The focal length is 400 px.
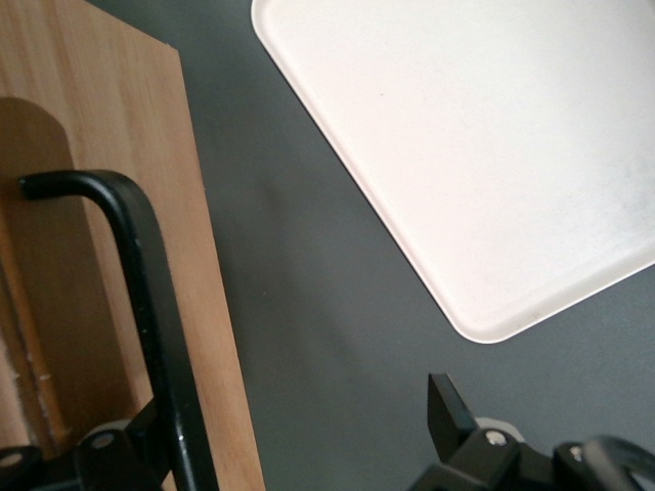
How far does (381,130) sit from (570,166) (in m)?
0.162

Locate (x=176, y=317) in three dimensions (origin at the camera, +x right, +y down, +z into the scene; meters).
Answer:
(-0.047, 0.022, 0.119)

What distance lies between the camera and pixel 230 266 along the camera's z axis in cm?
40.7

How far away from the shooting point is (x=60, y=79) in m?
0.141

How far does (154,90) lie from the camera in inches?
7.65

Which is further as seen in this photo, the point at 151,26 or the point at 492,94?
the point at 151,26

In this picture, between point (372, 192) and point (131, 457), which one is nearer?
point (131, 457)

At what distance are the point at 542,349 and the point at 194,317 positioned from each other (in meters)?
0.326

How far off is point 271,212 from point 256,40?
156 mm

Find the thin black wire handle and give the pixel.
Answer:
(153, 307)

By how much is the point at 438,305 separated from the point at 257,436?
258mm

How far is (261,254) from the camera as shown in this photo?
398mm

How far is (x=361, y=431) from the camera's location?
423mm

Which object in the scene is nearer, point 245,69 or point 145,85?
point 145,85

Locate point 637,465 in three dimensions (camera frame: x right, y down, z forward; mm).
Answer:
(70, 50, 89)

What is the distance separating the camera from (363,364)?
1.328ft

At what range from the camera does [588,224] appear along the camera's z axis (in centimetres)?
33.6

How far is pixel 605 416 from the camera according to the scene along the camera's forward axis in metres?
0.372
